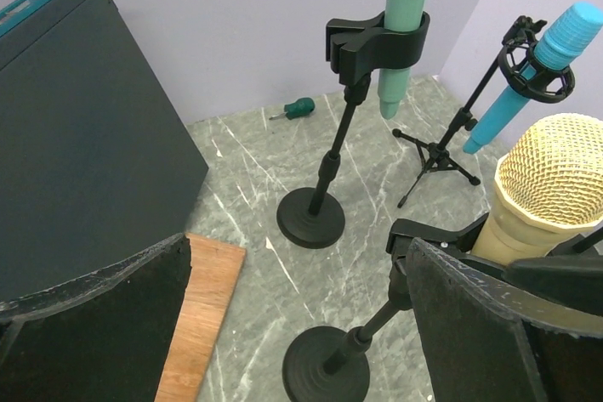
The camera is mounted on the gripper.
Suppose the picture is rotated 270 degrees counterclockwise. Is the mint-green microphone then in the top or bottom half?
1: bottom 2: top
1
To push the mint-green microphone off the nearer of the photo's left and right edges, which side of it do I poke, right or left?
1: right 2: left
2
